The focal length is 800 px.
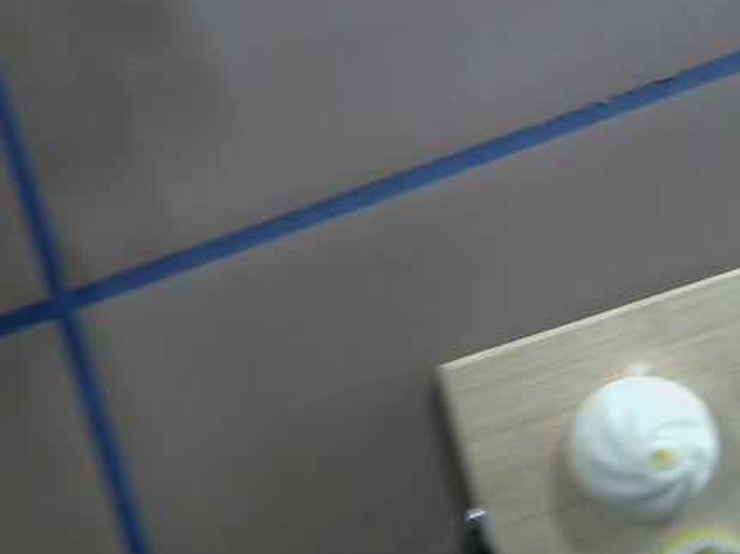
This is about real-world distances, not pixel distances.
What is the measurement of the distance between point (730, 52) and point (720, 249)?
95mm

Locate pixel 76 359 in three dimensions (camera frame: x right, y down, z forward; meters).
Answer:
(-0.132, 0.037, 0.363)

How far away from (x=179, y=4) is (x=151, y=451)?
208 mm

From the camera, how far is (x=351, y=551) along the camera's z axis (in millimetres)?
354

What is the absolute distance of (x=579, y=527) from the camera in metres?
0.339

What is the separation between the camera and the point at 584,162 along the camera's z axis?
37.0 centimetres

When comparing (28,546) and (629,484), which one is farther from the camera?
(28,546)

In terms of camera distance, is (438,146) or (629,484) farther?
(438,146)

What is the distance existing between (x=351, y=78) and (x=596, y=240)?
0.137 m

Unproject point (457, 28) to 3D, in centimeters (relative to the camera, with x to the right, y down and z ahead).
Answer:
(4.1, -11.8, 37.8)

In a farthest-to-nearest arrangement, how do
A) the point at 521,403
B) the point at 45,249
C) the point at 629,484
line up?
the point at 45,249 > the point at 521,403 > the point at 629,484

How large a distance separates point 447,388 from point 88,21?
0.784 feet

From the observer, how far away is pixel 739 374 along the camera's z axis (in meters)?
0.348

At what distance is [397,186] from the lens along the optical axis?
0.370m

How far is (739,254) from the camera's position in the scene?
1.198 feet

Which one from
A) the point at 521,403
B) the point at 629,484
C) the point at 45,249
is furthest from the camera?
the point at 45,249

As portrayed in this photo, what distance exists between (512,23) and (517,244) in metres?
0.106

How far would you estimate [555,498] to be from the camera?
34.1cm

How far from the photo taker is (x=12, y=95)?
37.6 cm

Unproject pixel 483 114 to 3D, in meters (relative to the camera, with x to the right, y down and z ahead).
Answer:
(0.053, -0.076, 0.373)

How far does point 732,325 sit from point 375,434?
166mm

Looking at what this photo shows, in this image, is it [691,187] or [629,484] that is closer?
[629,484]

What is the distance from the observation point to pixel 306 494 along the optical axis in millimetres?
356
